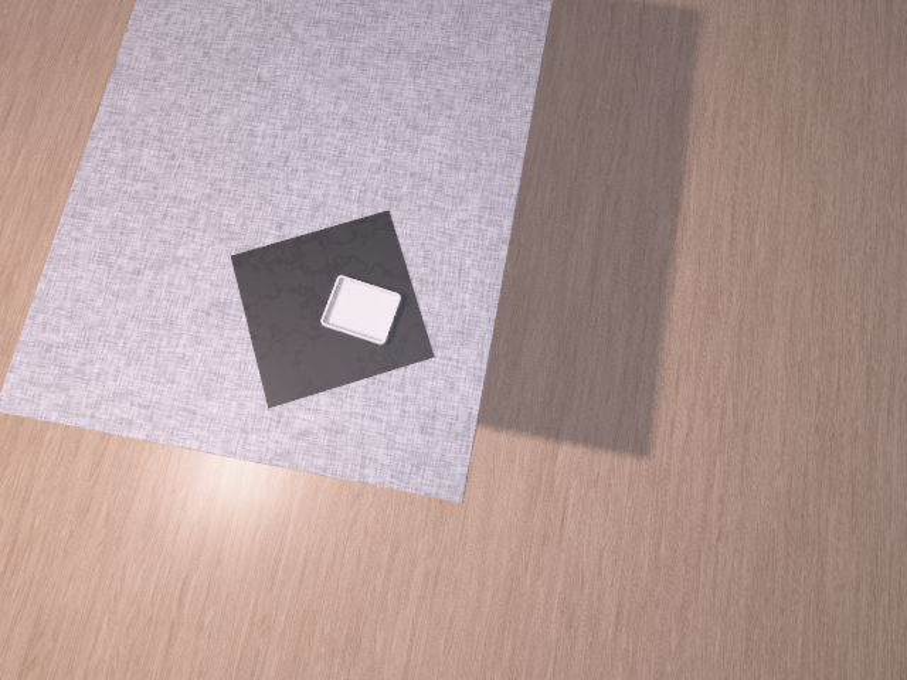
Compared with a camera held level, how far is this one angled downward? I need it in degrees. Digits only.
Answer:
80
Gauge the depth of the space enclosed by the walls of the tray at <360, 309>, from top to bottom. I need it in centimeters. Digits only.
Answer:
1.0
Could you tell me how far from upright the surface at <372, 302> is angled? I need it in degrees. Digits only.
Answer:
90
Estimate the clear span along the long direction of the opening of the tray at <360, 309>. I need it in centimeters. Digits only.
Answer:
11.5
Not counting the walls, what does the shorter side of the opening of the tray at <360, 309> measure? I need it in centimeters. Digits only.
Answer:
9.0
